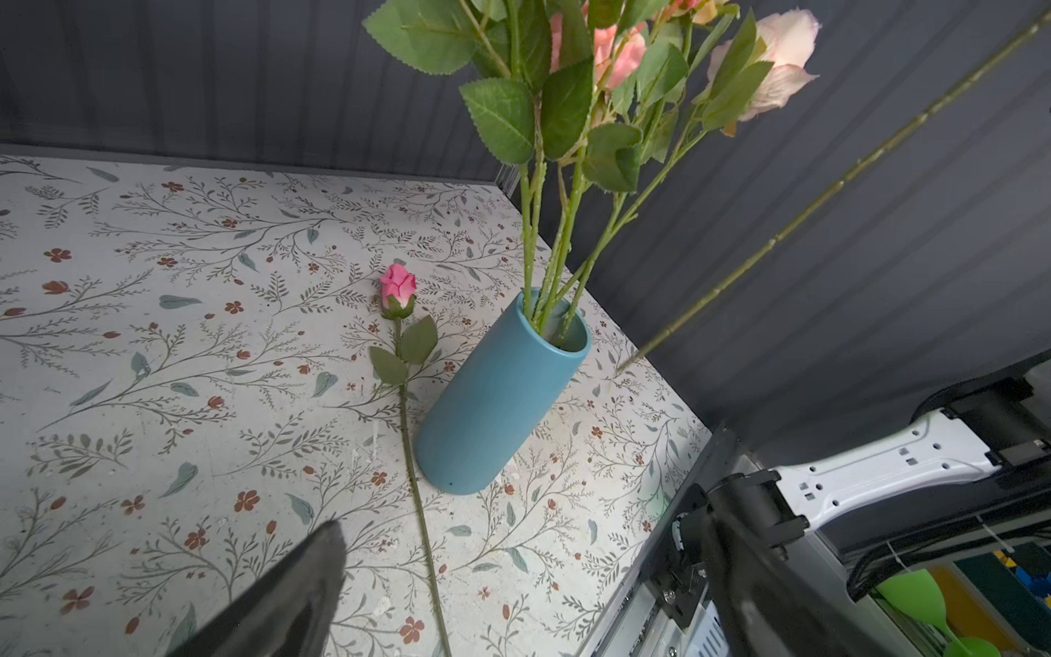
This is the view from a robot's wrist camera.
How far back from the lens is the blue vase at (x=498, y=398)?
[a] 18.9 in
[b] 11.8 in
b
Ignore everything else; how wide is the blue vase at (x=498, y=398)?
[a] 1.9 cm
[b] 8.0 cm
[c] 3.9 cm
b
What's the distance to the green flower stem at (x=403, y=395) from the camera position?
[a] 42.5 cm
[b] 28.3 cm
a
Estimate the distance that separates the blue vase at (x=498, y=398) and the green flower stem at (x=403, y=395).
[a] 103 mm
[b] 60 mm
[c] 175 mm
c
